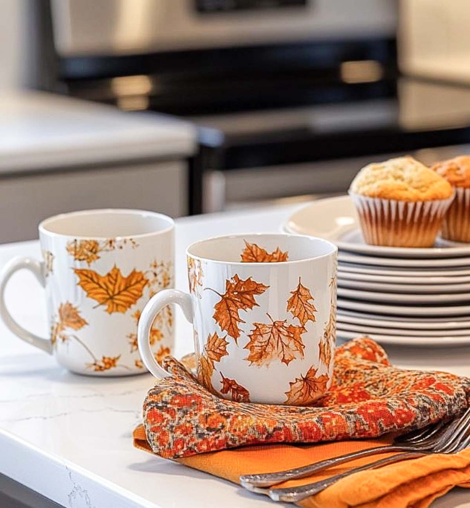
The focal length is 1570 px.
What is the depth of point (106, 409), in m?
0.937
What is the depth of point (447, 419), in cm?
87.3
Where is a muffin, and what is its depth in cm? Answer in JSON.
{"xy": [400, 202], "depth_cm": 113.8}
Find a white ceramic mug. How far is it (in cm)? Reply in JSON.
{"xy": [257, 317], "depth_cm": 88.3}
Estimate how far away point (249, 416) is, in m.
0.854
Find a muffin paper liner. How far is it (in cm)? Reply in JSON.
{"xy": [400, 221], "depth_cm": 113.5}
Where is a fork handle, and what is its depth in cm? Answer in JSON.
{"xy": [313, 467], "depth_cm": 81.5}
